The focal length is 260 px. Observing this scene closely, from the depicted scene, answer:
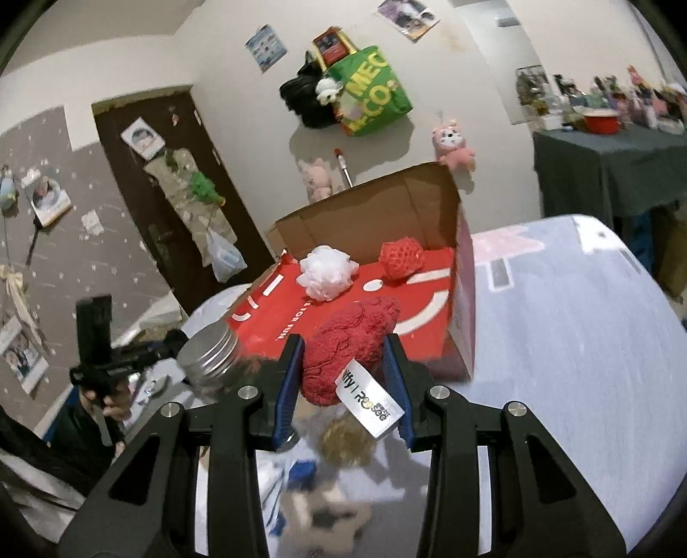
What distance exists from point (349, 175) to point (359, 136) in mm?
281

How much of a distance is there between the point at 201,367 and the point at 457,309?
191 millimetres

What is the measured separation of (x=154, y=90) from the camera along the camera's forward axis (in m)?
1.100

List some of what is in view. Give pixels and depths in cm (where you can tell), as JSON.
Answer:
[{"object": "clear jar", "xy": [210, 359]}, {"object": "red knitted ball", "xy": [401, 259], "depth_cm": 36.5}, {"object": "red fuzzy cloth", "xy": [350, 347], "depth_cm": 10.7}, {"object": "white fluffy ball", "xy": [326, 272], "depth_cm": 40.2}, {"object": "brownish ball", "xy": [345, 442], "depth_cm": 16.0}]

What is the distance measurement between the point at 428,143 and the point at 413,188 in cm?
97.8

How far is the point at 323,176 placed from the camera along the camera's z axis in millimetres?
1384

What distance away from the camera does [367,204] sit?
424 millimetres

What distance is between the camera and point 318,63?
3.336ft

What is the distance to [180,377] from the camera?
0.416m

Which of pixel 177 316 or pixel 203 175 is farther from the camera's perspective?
pixel 203 175

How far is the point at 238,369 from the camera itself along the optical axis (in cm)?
18.3

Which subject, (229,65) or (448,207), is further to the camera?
(229,65)

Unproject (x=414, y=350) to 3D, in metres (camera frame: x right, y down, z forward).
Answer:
(0.074, 0.076, 0.251)

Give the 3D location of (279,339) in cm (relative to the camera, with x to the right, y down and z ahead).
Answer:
(-9.4, 9.9, 38.4)

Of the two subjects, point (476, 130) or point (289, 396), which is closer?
point (289, 396)

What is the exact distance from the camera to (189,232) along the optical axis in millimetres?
1384

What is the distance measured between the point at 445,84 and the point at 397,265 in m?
1.123

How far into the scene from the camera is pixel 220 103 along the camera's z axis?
4.606ft
